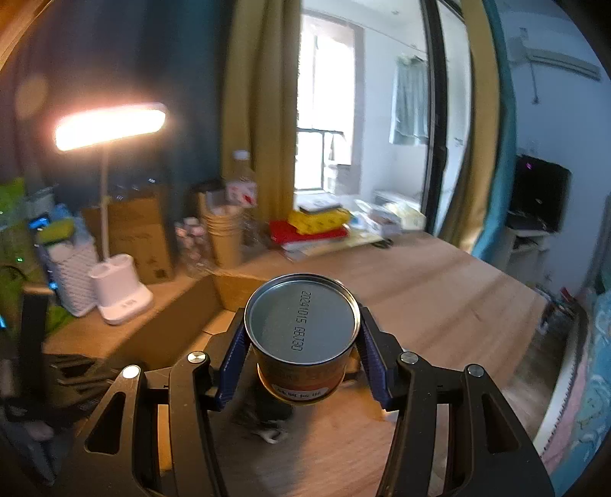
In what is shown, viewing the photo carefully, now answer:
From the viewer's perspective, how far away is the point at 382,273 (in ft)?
1.45

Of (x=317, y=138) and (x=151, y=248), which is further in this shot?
(x=317, y=138)

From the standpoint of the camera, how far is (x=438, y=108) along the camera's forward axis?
0.82 metres

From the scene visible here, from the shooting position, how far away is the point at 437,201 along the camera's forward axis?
3.394 ft

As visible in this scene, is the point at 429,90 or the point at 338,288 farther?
the point at 429,90

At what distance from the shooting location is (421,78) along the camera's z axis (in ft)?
4.25

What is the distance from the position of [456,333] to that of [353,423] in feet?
0.68

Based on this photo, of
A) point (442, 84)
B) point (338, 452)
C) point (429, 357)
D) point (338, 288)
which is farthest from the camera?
point (442, 84)

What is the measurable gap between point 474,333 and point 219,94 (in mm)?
651

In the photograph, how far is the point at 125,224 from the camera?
1.076ft

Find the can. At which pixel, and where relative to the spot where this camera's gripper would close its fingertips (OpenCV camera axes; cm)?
(302, 325), offset (-0.1, -0.3, -2.6)

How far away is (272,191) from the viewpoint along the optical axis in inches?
22.15

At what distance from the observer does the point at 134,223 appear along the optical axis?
13.17 inches

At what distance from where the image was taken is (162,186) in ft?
1.32

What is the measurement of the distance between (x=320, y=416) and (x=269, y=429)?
2.08 inches

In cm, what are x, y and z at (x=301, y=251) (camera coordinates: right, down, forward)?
(-0.2, 0.3, 52.6)

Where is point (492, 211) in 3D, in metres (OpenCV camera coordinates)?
(0.834, -0.171, 0.780)

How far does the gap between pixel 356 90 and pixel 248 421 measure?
2.53 m
